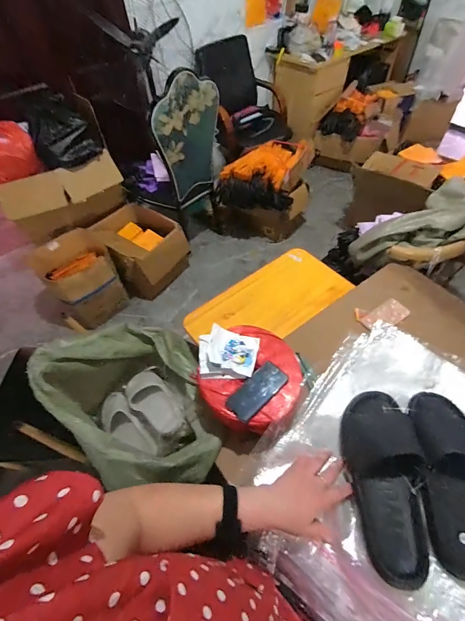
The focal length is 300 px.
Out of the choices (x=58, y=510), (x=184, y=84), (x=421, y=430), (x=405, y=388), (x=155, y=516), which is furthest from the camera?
(x=184, y=84)

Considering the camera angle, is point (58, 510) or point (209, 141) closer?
point (58, 510)

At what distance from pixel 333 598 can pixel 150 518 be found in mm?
315

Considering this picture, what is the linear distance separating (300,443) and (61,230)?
241.2 centimetres

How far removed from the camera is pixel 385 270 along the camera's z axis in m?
1.176

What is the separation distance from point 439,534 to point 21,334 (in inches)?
89.25

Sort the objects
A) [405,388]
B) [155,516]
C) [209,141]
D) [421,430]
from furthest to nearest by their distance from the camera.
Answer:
[209,141]
[405,388]
[421,430]
[155,516]

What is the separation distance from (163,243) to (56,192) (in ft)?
2.626

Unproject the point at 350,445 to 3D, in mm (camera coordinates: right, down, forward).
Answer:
(207, 237, 527)

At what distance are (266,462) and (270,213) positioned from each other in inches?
77.94

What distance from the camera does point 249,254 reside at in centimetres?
244.7

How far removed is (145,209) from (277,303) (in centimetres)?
151.0

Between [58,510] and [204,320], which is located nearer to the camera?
[58,510]

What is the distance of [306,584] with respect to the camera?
0.467 m

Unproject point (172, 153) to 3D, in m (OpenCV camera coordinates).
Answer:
(-0.334, -0.868, 1.670)

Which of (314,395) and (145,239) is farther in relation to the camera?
(145,239)

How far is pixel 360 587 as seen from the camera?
1.479 ft

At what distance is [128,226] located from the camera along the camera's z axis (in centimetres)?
221.0

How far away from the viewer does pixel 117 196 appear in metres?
2.171

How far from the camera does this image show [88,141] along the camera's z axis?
1882 millimetres

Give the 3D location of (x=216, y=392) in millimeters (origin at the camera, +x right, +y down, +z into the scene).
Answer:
(-41, 215, 786)

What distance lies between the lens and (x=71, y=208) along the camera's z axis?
2.056m

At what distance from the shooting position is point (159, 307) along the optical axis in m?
2.066
